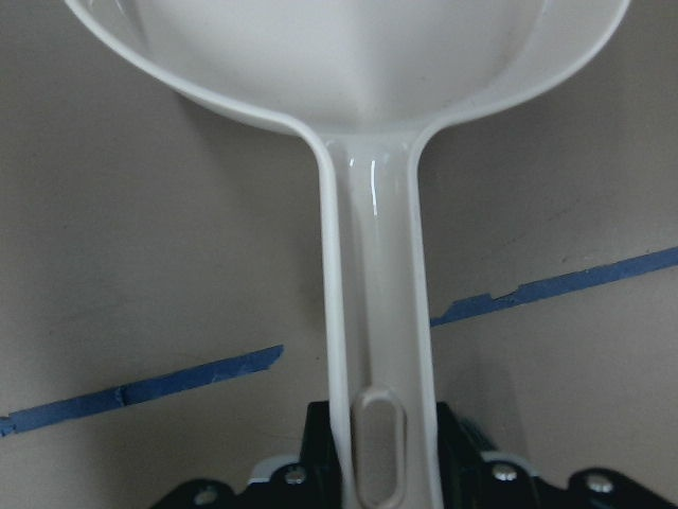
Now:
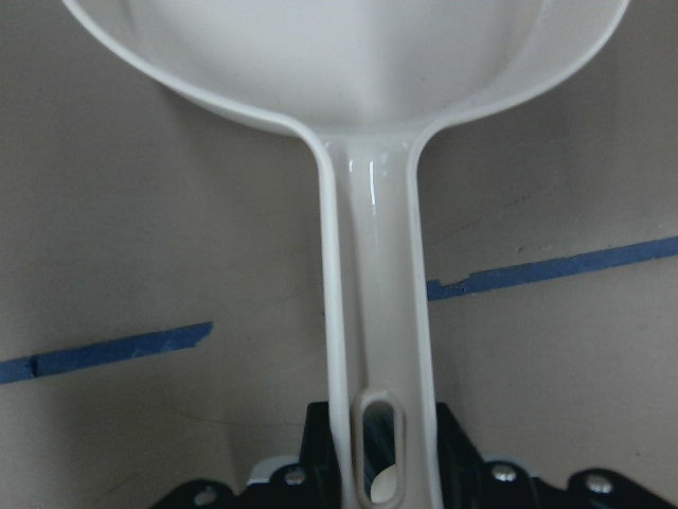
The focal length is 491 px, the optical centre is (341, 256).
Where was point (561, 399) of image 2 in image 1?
[611, 399]
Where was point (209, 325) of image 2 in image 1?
[280, 348]
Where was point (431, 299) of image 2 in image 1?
[482, 312]
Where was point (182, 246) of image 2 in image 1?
[252, 276]
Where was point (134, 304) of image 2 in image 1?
[210, 333]
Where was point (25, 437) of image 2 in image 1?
[118, 462]
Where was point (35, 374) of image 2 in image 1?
[125, 403]
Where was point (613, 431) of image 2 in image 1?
[662, 427]
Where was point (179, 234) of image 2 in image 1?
[248, 266]
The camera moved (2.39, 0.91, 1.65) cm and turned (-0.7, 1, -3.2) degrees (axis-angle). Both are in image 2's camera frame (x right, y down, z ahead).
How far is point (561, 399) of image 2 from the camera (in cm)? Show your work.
In image 1: (611, 399)
Lens distortion: small
Without the rotation = (611, 399) rotated by (0.7, -1, 3.2) degrees = (591, 406)
Parallax in x = 591 - 561 = 30 px
Pixels from centre = 591 - 341 = 250 px
Depth = (focal length * move right - pixels from centre * move ahead) / parallax = (491 * 2.39 - 250 * 1.65) / 30 = (1173.49 - 412.5) / 30 = 760.99 / 30 = 25.4 cm
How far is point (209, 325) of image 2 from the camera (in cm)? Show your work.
In image 1: (280, 348)
Lens distortion: small
Without the rotation = (280, 348) rotated by (0.7, -1, 3.2) degrees = (267, 338)
Parallax in x = 267 - 209 = 58 px
Pixels from centre = 267 - 341 = -74 px
Depth = (focal length * move right - pixels from centre * move ahead) / parallax = (491 * 2.39 - (-74) * 1.65) / 58 = (1173.49 - (-122.1)) / 58 = 1295.59 / 58 = 22.3 cm
